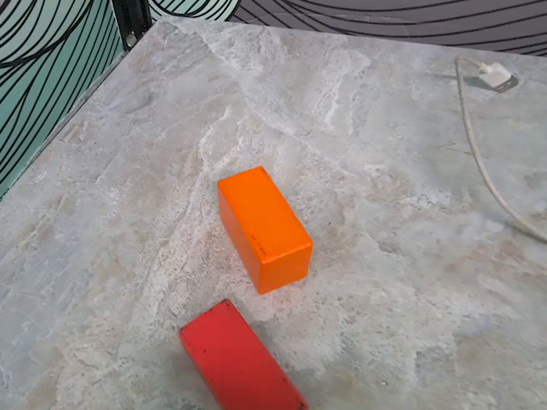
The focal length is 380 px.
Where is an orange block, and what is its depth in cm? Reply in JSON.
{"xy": [264, 229], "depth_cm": 19.3}
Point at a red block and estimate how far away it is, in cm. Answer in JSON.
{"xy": [241, 376], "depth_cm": 16.5}
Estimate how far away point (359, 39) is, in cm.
35.6
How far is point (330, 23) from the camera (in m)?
0.40
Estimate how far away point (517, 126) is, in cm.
27.4
